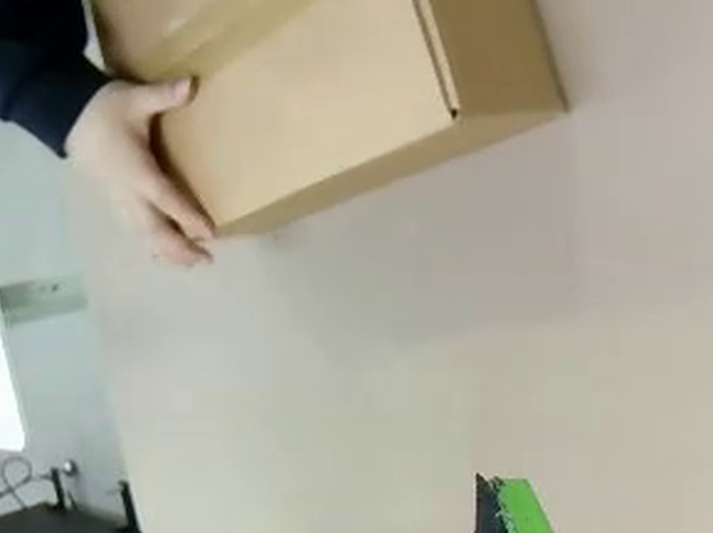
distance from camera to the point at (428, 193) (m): 0.622
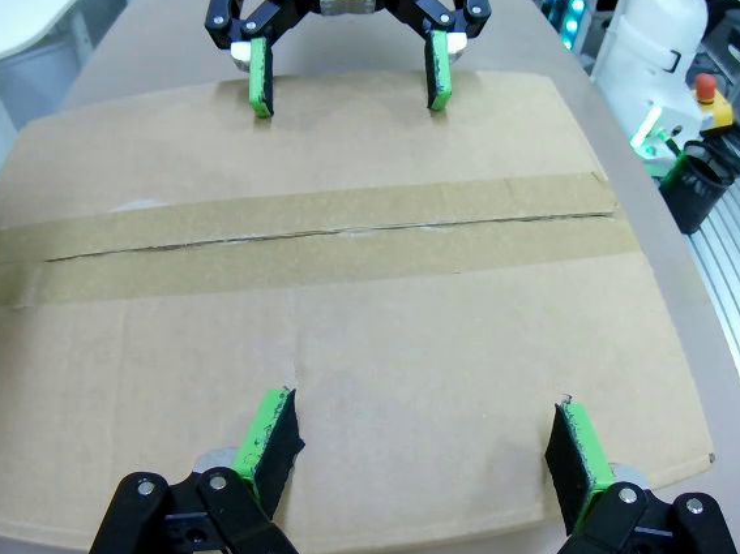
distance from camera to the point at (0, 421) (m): 0.143
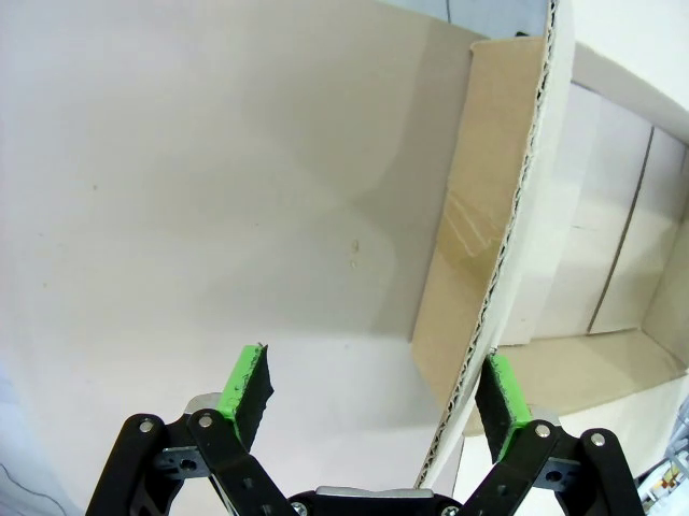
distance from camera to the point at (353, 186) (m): 0.264
